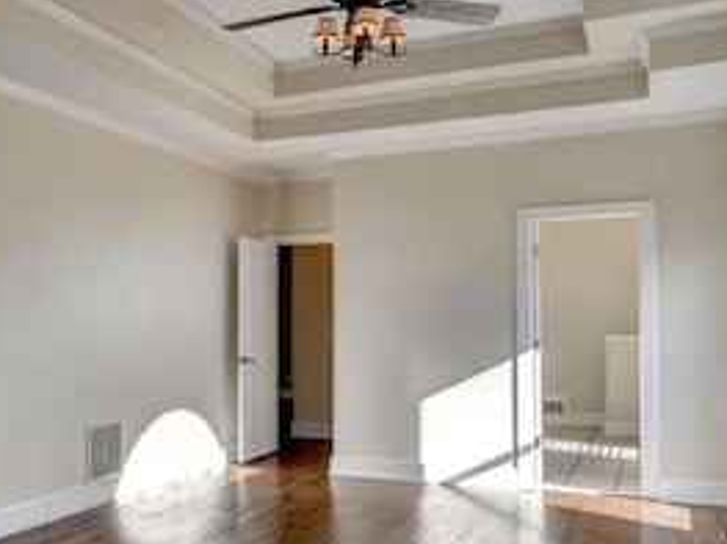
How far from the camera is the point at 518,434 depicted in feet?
19.9

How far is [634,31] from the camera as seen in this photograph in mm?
4759

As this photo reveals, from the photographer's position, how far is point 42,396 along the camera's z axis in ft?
15.5

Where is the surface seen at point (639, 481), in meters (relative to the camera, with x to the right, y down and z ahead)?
(2.06, 1.61, 6.19)

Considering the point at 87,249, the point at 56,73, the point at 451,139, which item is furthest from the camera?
the point at 451,139

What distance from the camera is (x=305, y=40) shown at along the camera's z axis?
207 inches

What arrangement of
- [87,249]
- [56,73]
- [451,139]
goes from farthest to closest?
[451,139] → [87,249] → [56,73]

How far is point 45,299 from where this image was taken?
481 centimetres

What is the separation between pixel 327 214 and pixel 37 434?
3.64 meters

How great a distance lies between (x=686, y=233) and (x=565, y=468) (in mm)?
2269

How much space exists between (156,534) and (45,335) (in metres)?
1.42

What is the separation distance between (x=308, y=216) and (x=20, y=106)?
10.8 ft

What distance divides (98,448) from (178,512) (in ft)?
2.31

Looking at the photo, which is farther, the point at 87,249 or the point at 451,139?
the point at 451,139

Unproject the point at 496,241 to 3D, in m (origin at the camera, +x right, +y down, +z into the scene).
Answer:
(0.98, -0.21, 6.23)

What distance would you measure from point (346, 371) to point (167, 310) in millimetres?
1573

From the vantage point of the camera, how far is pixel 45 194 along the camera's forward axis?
486 cm

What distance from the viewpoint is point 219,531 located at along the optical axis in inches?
183

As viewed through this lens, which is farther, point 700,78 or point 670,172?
point 670,172

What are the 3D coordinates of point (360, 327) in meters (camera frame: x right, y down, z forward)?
(-0.05, 0.47, 6.55)

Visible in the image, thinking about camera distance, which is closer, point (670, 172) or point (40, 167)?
point (40, 167)

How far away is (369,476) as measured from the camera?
6.41 meters

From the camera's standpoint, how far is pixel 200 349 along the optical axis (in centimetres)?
650
